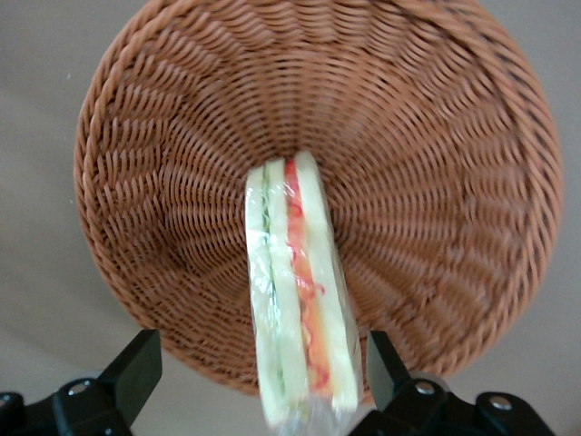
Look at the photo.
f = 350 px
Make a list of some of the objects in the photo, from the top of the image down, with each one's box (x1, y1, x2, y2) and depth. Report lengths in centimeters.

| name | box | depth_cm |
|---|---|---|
| brown wicker basket | [74, 0, 562, 393] | 22.4 |
| wrapped sandwich | [245, 152, 362, 434] | 18.3 |

